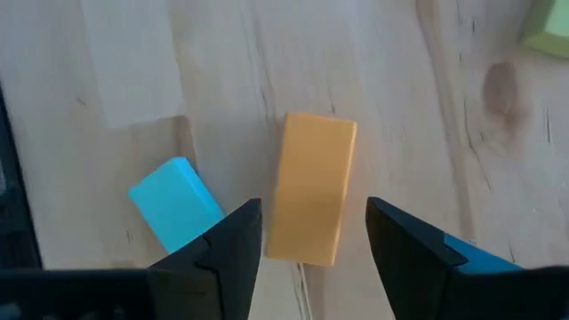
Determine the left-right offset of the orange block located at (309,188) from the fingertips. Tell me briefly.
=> I'd say 0.3 cm to the left.
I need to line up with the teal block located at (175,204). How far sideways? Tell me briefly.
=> Close to 6.4 cm to the left.
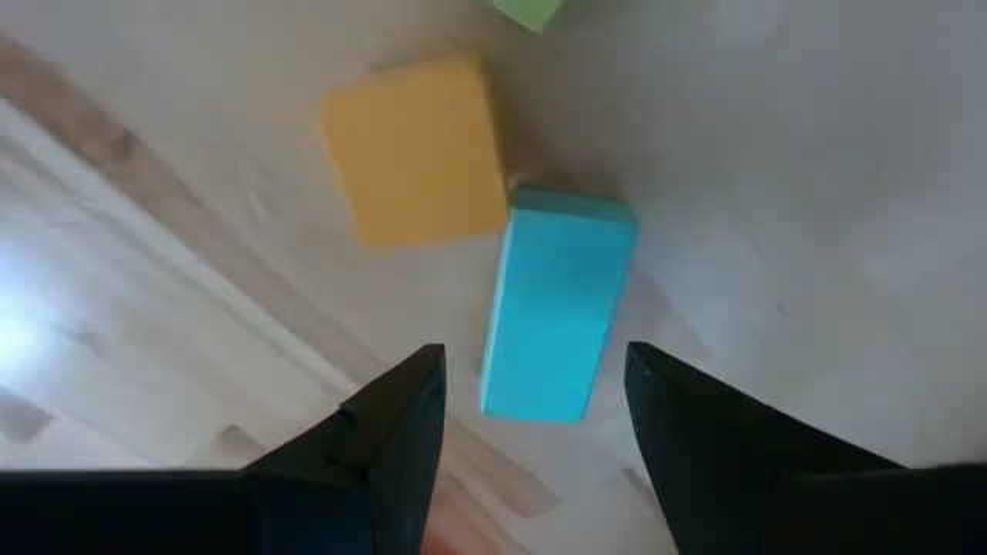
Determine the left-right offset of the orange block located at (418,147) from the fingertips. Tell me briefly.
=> I'd say 2.4 cm to the left.
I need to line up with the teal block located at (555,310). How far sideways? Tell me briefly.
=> Close to 0.4 cm to the right.
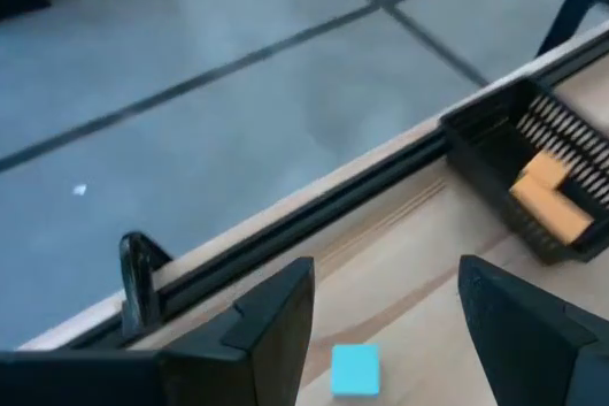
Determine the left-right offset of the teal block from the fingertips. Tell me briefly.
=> I'd say 1.2 cm to the left.
